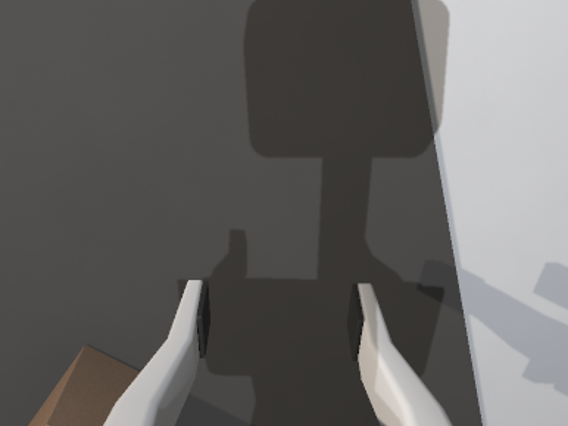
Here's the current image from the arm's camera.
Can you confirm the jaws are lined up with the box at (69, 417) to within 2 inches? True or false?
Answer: False
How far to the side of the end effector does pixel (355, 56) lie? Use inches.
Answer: 1.0 right
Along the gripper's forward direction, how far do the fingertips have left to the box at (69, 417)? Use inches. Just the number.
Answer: 1.2
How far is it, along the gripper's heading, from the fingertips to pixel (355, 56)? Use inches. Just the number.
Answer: 3.1
